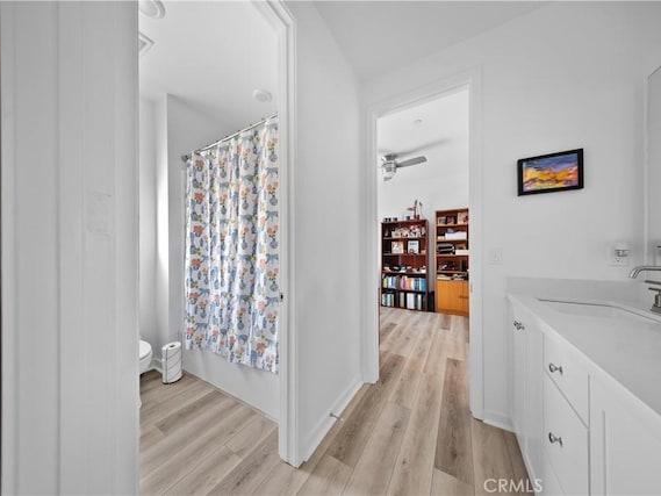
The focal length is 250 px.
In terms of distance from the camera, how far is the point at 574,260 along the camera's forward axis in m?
1.48

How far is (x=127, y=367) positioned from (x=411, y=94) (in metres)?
2.29

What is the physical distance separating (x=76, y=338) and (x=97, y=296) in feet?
0.24

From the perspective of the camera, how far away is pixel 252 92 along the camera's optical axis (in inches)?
81.1

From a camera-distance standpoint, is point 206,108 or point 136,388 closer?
point 136,388

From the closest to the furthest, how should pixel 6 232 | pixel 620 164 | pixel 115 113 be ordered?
1. pixel 6 232
2. pixel 115 113
3. pixel 620 164

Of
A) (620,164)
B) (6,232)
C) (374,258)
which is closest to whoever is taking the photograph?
(6,232)

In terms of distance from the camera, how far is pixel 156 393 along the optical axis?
1.78m

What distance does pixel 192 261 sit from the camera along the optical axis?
2.03 metres

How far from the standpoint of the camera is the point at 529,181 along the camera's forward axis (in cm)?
155

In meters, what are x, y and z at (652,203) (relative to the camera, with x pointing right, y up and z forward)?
(1.58, 0.22, 1.31)

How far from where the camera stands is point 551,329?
3.00ft

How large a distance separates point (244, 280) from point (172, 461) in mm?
1038

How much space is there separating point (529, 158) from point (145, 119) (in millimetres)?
2940

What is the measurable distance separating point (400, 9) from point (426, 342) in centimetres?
310

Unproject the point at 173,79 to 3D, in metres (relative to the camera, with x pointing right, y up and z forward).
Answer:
(-1.25, 1.33, 1.87)

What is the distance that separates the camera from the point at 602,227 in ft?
4.66

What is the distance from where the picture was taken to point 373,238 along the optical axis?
2.18 metres

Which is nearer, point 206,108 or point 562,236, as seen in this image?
point 562,236

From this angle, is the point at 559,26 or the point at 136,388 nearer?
the point at 136,388

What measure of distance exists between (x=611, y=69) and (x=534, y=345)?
1.53 metres

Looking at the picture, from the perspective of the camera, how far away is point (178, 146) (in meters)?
2.11

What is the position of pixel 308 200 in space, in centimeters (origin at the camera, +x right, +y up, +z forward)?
(-13, 27, 140)
